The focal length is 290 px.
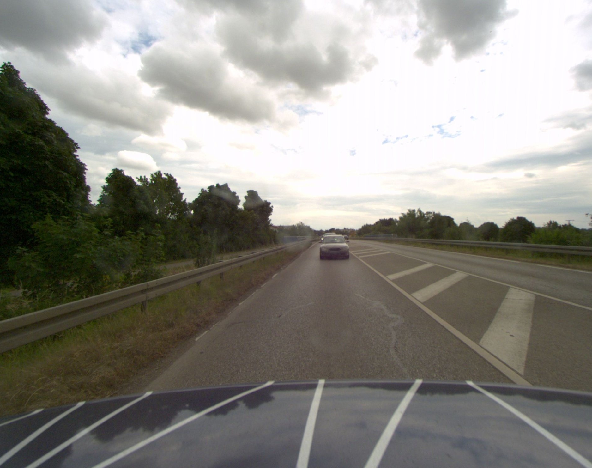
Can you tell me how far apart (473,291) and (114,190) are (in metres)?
23.4

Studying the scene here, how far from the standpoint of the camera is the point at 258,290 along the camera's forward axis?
337 inches

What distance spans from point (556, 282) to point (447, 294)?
3.96m

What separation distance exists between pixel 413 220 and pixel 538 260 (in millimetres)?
28620

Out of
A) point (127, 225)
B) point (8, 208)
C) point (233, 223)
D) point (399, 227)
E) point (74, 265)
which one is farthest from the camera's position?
point (399, 227)

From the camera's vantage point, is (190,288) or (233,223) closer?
(190,288)

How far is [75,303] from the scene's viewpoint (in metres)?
6.60

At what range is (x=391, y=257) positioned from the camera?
17.3 meters

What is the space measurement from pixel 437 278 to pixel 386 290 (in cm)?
258

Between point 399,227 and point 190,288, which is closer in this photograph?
point 190,288

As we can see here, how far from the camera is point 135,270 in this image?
8.23m

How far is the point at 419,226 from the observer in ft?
128

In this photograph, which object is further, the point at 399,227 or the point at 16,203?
the point at 399,227

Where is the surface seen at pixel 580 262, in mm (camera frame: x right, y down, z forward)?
(12504, 1245, 11514)

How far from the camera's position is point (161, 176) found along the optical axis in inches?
1075

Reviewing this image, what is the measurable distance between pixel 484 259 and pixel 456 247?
674 centimetres

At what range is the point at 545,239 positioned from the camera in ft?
43.7

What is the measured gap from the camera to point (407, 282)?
348 inches

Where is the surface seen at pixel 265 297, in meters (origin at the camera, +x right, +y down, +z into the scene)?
(-0.78, 1.68, 7.75)

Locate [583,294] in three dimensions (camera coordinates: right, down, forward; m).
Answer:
(6.88, 1.45, 6.24)

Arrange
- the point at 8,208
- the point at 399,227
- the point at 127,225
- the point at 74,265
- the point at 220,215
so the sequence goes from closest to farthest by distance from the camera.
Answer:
the point at 74,265 < the point at 8,208 < the point at 127,225 < the point at 220,215 < the point at 399,227

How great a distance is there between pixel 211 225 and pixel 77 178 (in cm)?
2027

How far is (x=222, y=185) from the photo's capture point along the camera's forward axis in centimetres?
3159
